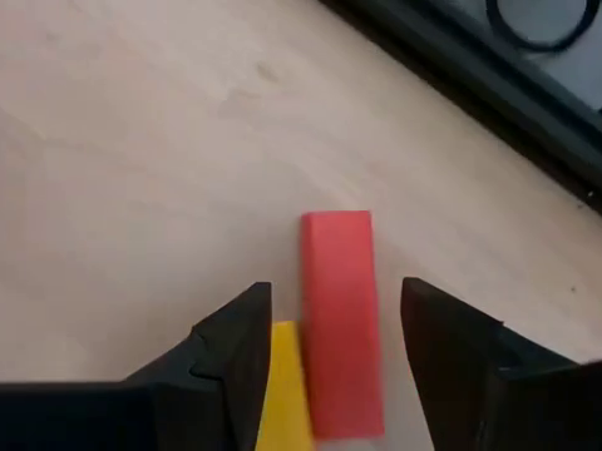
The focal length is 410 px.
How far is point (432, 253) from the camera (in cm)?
15.1
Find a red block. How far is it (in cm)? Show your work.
Location: (341, 312)
Endpoints: (303, 326), (377, 323)
Size in pixels = sqrt((377 - 303)^2 + (326 - 323)^2) = 74 px
True size: about 2.4 cm
Distance from the camera = focal length * true size / size in pixels = 410 * 2.4 / 74 = 13.3 cm
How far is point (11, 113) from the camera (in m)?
0.14
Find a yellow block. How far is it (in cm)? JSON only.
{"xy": [285, 432], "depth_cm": 12.3}
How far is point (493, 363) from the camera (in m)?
0.06
